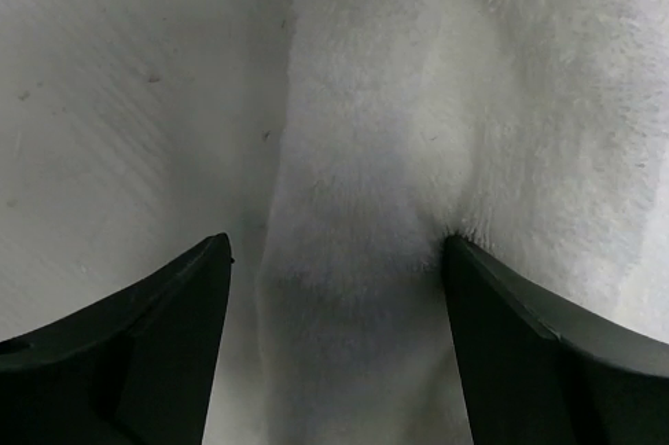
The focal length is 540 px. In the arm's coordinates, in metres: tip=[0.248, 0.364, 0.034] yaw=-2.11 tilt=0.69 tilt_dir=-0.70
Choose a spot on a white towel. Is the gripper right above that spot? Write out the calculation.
White towel: at (557, 103)
Where the gripper would land: (335, 249)
Offset right in the image ≈ 0.059 m
Offset up in the image ≈ 0.040 m
Image right, in the arm's axes = (cos(yaw), sin(yaw)) = (cos(-2.11), sin(-2.11)) = (-0.513, -0.858)
Image up, in the arm's axes = (-sin(yaw), cos(yaw)) = (0.858, -0.513)
Move = offset right × image right + offset up × image up = 0.059 × (-0.513, -0.858) + 0.040 × (0.858, -0.513) = (0.004, -0.071) m
Target = tip + move = (0.248, 0.364) + (0.004, -0.071) = (0.252, 0.293) m
Length of the move = √(0.004² + (-0.071)²) = 0.071 m
Lined up (within 0.02 m)? 0.071 ≥ 0.02, so no
